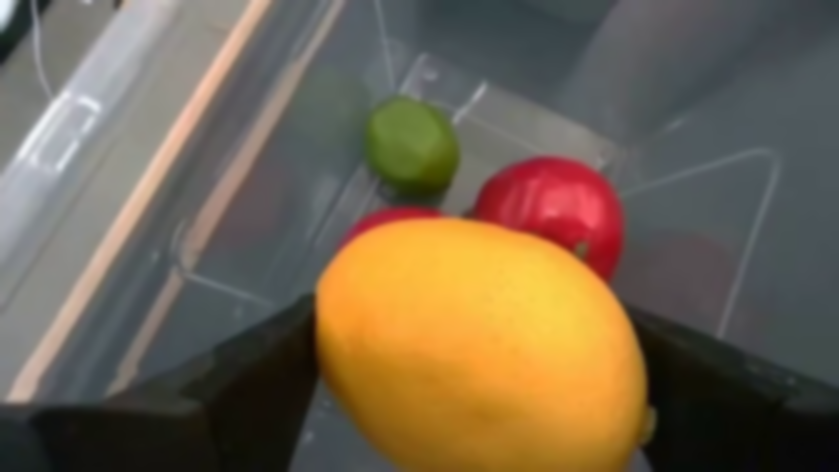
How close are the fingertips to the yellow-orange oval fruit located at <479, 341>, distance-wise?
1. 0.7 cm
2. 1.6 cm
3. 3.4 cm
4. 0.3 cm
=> 3
